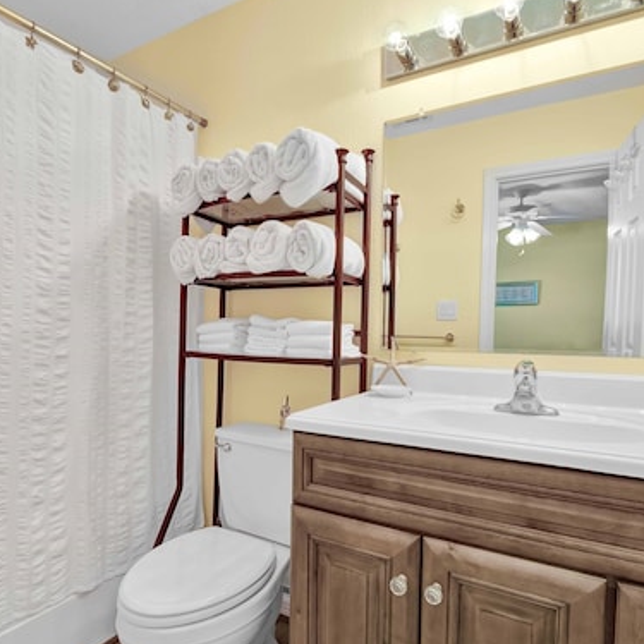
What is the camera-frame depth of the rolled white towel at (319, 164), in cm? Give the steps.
Edge pixels: (275, 168), (366, 168)
Physical size across the line of sight ≈ 25.7 cm
Apparent size = 366 - 275 = 91 px
Focal length ≈ 460 px
Distance from the camera = focal length × physical size / apparent size = 460 × 25.7 / 91 = 129.9 cm
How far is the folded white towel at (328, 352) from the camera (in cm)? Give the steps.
Edge pixels: (284, 354), (360, 351)
Physical size across the line of sight ≈ 23.3 cm
Apparent size = √((360 - 284)² + (354 - 351)²) = 76 px
Distance from the camera = focal length × physical size / apparent size = 460 × 23.3 / 76 = 141.0 cm
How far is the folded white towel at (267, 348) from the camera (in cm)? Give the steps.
Edge pixels: (243, 349), (285, 348)
Physical size across the line of sight ≈ 13.6 cm
Apparent size = √((285 - 243)² + (349 - 348)²) = 42 px
Distance from the camera = focal length × physical size / apparent size = 460 × 13.6 / 42 = 149.0 cm
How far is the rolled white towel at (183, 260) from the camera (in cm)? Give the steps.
Edge pixels: (183, 235), (182, 285)
Physical size across the line of sight ≈ 16.8 cm
Apparent size = √((183 - 182)² + (285 - 235)²) = 50 px
Distance from the camera = focal length × physical size / apparent size = 460 × 16.8 / 50 = 154.6 cm
